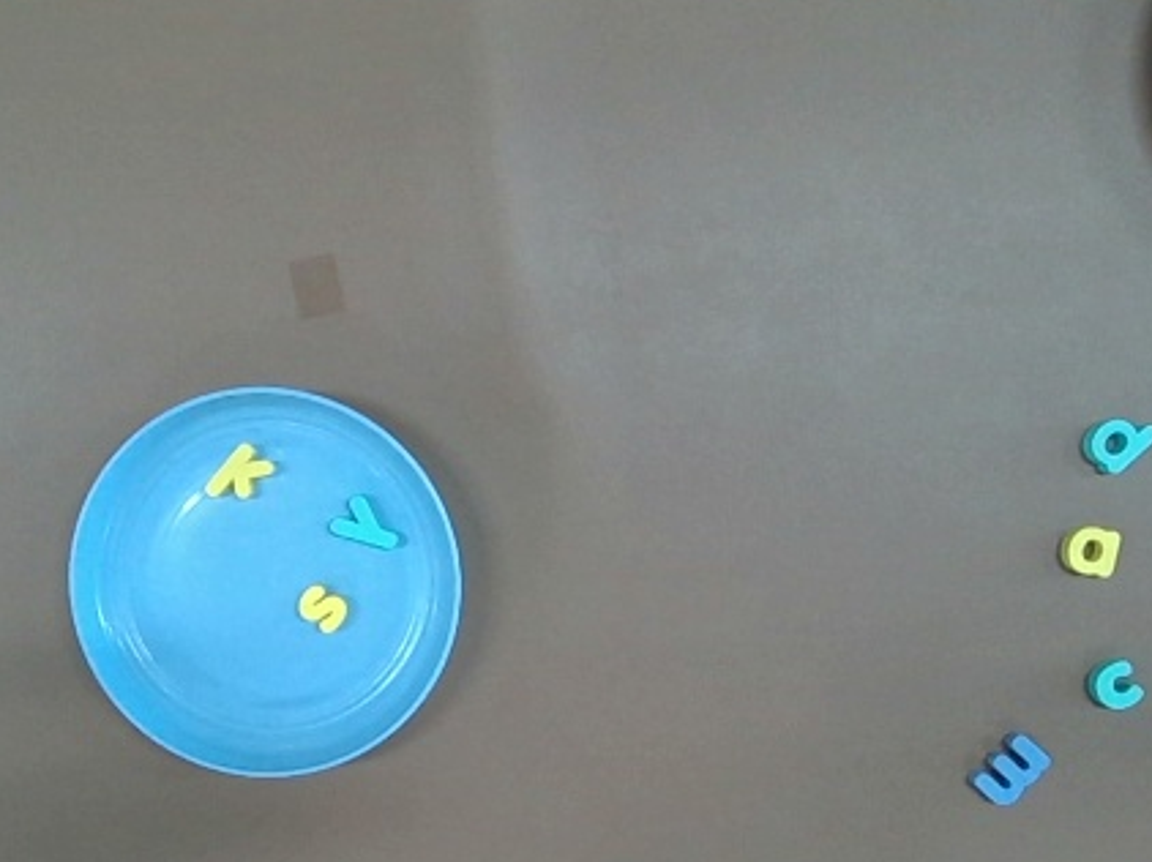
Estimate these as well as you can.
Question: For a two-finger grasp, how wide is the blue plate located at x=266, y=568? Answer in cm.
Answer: 19.6 centimeters

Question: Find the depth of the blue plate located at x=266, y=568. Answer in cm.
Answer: 54.9 centimeters

